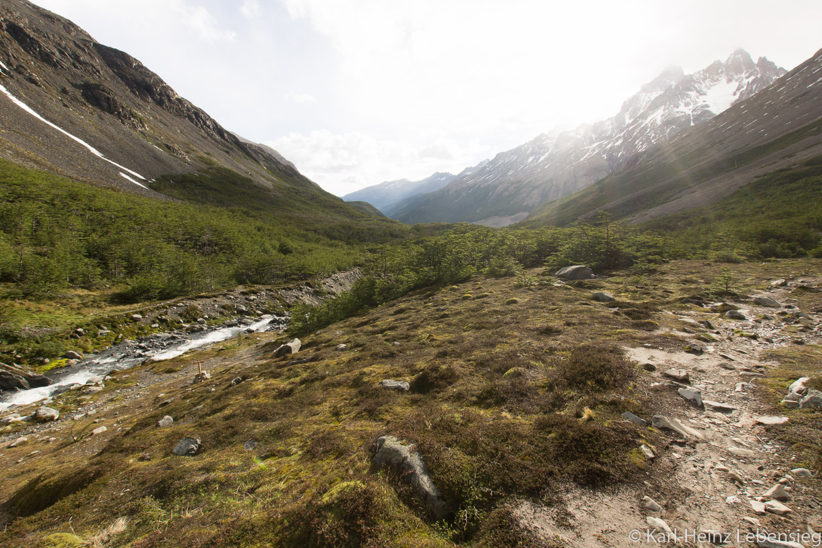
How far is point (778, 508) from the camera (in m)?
3.648
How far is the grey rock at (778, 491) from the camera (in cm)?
383.6
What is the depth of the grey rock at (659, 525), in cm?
369.7
